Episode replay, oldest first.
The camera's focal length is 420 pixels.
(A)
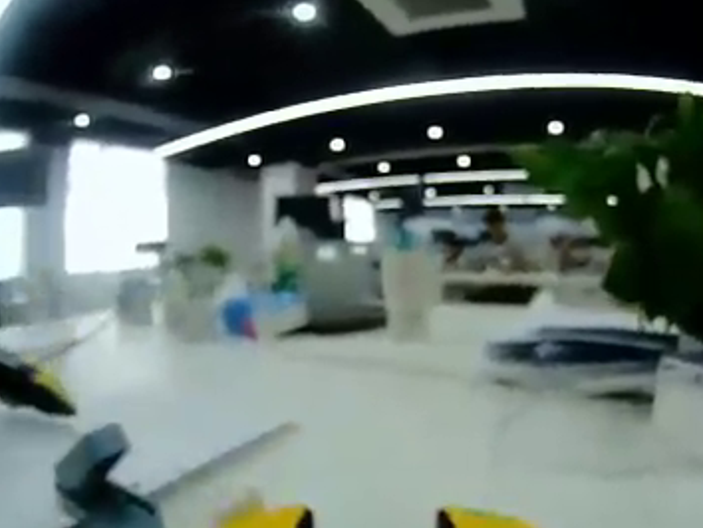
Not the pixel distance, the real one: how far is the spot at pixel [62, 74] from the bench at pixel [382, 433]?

447 centimeters

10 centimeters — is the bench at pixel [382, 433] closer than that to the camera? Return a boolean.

False

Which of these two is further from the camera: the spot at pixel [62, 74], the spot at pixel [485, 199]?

The spot at pixel [485, 199]

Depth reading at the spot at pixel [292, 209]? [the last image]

427 centimeters

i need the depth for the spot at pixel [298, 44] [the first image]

332 centimeters

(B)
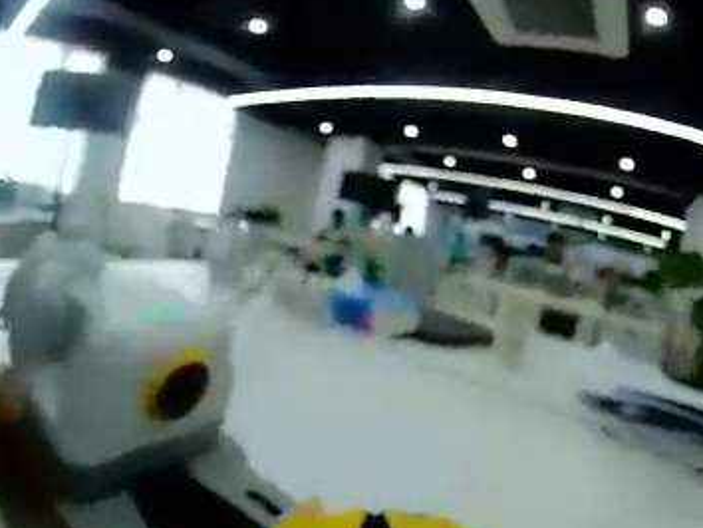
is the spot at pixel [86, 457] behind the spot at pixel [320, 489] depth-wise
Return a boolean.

False

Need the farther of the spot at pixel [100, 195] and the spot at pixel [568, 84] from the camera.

The spot at pixel [100, 195]

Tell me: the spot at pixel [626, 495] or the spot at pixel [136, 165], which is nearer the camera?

The spot at pixel [626, 495]

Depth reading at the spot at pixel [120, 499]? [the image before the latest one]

13 centimeters

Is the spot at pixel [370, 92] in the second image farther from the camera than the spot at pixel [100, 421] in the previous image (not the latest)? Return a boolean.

True

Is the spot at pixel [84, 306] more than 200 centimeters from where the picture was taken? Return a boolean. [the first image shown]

True

